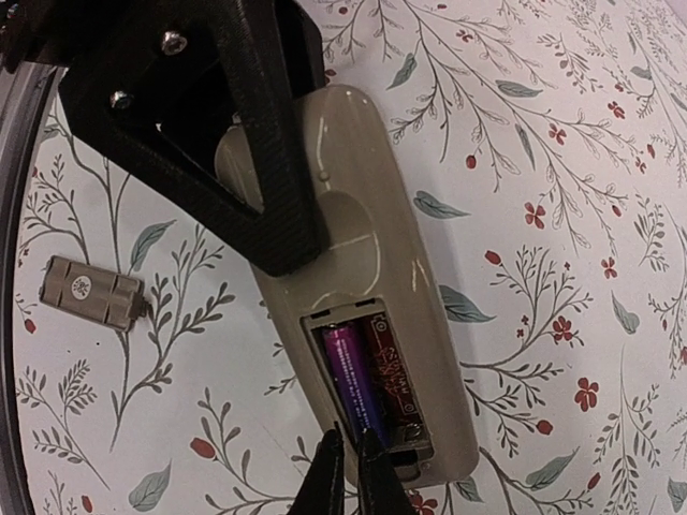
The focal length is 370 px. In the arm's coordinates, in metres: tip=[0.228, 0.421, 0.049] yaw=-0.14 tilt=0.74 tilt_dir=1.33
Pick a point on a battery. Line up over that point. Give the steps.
Battery: at (345, 346)
Going straight down, the gripper lands at: (340, 421)
Error right in the image ≈ -0.001 m
Error up in the image ≈ 0.028 m
Image right, in the arm's axes = (cos(yaw), sin(yaw)) = (cos(-0.14), sin(-0.14)) = (0.990, -0.140)
Image up, in the arm's axes = (-sin(yaw), cos(yaw)) = (0.140, 0.990)
Move = error right · image right + error up · image up = -0.001 · (0.990, -0.140) + 0.028 · (0.140, 0.990) = (0.003, 0.028) m
New position = tip + move = (0.228, 0.421) + (0.003, 0.028) = (0.231, 0.449) m
Distance to move = √(0.003² + 0.028²) = 0.028 m
Already lined up (within 0.02 m)? 0.028 ≥ 0.02, so no
